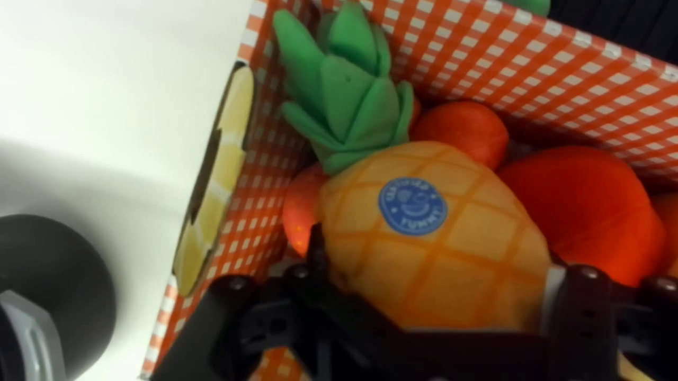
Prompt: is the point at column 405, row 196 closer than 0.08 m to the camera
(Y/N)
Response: N

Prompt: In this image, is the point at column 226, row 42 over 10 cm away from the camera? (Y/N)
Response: Y

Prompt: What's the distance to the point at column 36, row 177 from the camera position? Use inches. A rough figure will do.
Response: Approximately 10 in.

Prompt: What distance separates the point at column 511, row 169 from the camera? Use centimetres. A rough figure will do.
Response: I'd say 19 cm.

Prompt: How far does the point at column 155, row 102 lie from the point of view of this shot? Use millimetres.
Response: Depth: 235 mm.

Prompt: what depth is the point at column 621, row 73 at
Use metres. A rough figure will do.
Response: The depth is 0.14 m.

